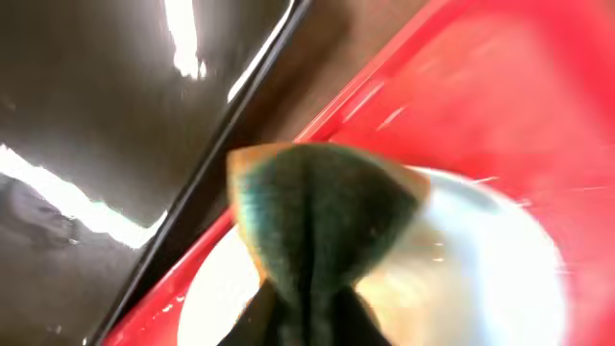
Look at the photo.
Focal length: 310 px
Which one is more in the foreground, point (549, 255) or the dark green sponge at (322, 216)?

The dark green sponge at (322, 216)

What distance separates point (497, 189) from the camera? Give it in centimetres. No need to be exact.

Approx. 16 centimetres

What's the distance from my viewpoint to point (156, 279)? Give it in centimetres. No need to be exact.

Approx. 16 centimetres

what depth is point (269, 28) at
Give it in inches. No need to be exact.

Approx. 5 inches

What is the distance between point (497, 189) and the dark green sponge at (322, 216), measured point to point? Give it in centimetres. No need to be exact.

Approx. 12 centimetres

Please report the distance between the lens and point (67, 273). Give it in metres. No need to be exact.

Approx. 0.16 metres

